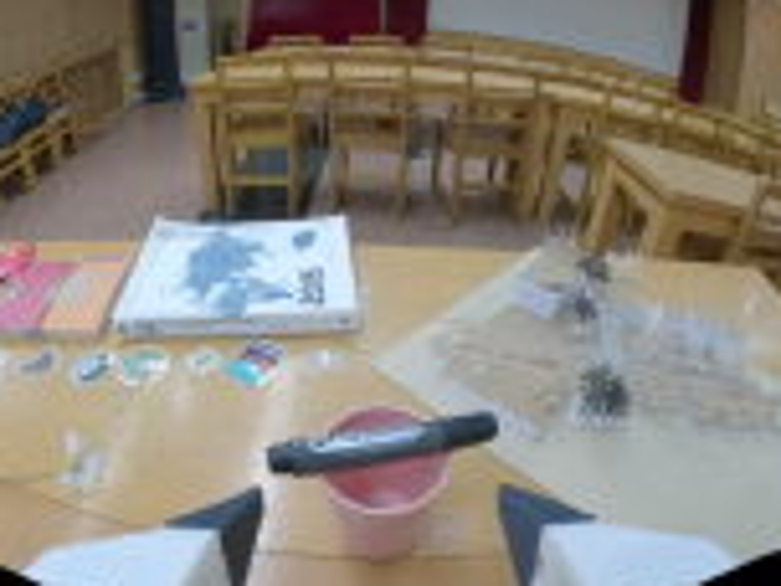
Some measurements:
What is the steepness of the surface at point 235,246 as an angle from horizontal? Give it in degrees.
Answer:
Approx. 1°.
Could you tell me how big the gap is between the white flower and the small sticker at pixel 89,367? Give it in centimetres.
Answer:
Approx. 9.3 cm.
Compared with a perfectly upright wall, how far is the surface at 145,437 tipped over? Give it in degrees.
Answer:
Approx. 90°.
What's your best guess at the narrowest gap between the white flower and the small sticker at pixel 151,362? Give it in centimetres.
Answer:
Approx. 9.2 cm.
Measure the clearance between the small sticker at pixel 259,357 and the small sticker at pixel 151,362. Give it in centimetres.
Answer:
Approx. 7.1 cm.
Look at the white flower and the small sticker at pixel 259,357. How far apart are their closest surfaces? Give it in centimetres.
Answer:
Approx. 16.0 cm.
